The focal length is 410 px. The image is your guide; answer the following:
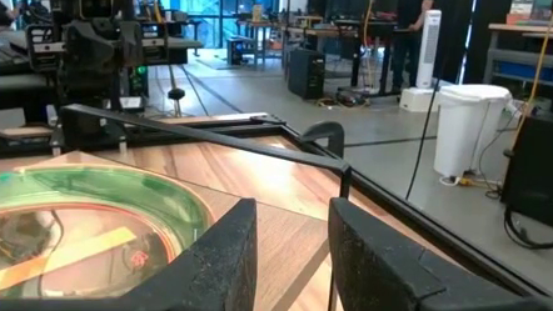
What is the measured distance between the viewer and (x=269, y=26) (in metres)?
5.74

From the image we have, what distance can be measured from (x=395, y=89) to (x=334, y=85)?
0.76m

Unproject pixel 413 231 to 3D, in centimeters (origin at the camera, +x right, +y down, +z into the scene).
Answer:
(16.3, 9.1, 49.6)

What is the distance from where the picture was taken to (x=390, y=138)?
3.73 m

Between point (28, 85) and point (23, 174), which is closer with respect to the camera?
point (23, 174)

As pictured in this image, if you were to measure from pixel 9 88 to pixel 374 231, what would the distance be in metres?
1.03

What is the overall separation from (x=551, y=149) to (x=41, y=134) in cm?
236.0

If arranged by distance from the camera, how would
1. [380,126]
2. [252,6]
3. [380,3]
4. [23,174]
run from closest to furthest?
[23,174] < [380,126] < [380,3] < [252,6]

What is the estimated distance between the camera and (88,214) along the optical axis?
0.597 ft

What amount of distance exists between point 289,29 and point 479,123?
10.638 feet

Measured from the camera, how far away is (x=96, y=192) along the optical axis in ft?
0.64

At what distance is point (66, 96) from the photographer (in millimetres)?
664

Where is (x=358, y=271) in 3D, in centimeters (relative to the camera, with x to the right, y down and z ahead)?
(1.6, 2.3, 8.3)

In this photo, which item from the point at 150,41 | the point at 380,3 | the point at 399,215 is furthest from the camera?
the point at 380,3

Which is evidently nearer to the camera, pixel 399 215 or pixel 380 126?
pixel 399 215

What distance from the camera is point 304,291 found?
1.243 ft

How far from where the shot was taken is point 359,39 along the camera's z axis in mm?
4808

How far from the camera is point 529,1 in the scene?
14.481 feet

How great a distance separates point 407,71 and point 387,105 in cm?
57.0

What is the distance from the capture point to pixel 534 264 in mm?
1948

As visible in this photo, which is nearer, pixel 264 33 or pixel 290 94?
pixel 290 94

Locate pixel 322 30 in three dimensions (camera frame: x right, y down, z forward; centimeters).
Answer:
(56.8, -157.2, 508.3)

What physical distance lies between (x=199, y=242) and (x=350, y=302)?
1.40 inches
